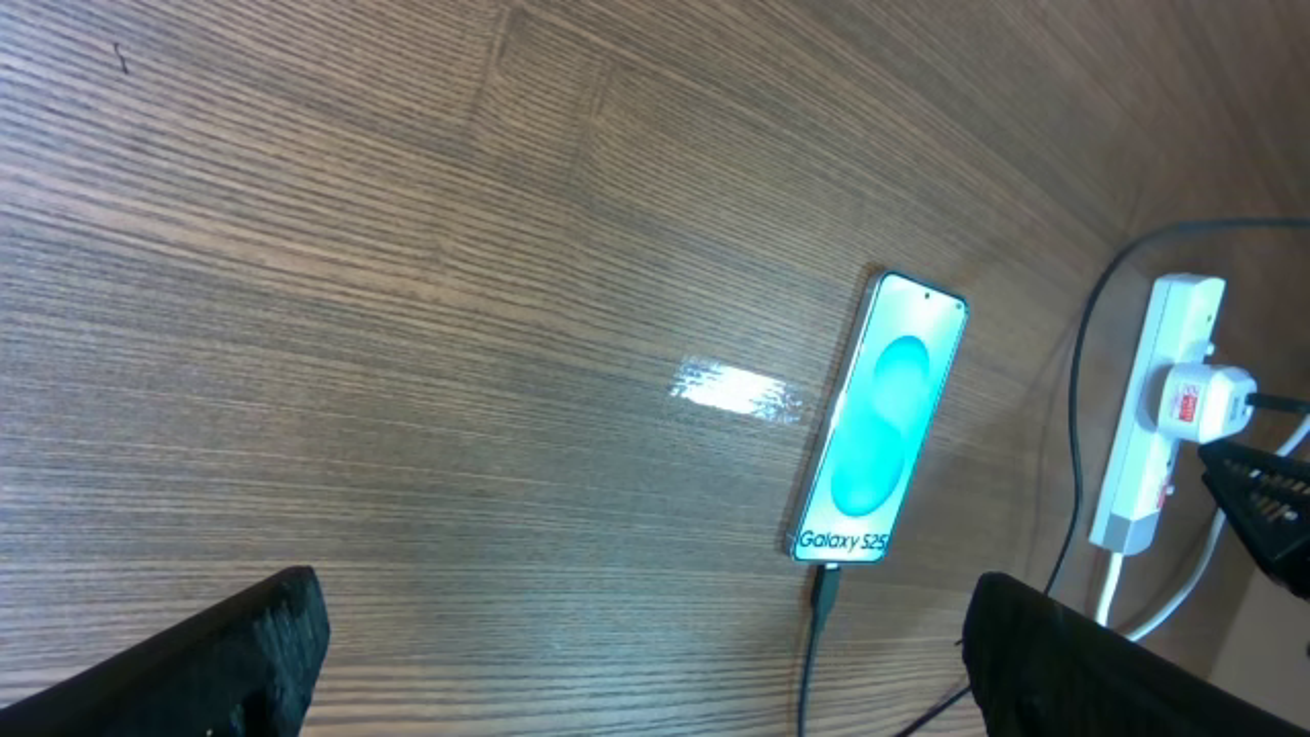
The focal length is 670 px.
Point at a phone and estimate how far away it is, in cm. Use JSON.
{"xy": [911, 316], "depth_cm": 31.5}
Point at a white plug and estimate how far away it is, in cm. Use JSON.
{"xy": [1202, 416], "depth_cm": 42.1}
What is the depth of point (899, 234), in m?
0.31
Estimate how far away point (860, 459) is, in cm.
32.2
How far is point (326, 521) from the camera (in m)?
0.21
